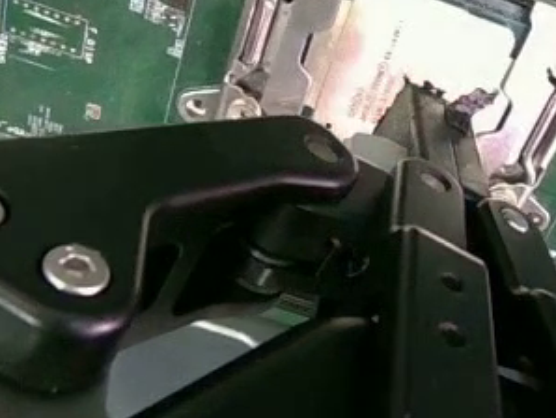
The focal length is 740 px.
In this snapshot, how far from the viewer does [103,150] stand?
3.66 inches

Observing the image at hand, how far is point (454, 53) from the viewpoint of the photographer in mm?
166

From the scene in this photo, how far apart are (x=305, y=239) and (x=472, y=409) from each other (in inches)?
1.70

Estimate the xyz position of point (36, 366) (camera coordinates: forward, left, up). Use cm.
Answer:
(7.3, 2.2, -1.5)

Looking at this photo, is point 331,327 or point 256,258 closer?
point 331,327

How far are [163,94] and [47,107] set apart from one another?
32 mm

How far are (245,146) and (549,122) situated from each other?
0.10m

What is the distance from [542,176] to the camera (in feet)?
0.60

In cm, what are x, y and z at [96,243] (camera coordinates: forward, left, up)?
(8.0, 1.9, -0.4)

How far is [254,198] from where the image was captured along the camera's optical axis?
0.10 m

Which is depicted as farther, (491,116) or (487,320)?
(491,116)

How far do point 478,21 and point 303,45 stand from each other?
41 mm

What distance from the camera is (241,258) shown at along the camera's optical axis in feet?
0.36

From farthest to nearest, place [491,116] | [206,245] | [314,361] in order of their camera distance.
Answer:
[491,116]
[206,245]
[314,361]

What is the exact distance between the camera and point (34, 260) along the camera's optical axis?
7.5 cm

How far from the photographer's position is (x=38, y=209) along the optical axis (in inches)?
3.18

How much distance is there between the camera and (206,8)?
0.18 metres

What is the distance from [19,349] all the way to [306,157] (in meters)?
0.05

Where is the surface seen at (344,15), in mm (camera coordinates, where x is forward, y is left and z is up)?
(166, -15, 44)

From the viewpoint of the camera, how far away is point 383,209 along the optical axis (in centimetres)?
11.1

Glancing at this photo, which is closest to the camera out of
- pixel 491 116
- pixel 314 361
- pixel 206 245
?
pixel 314 361

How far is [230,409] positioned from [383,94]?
0.12 metres
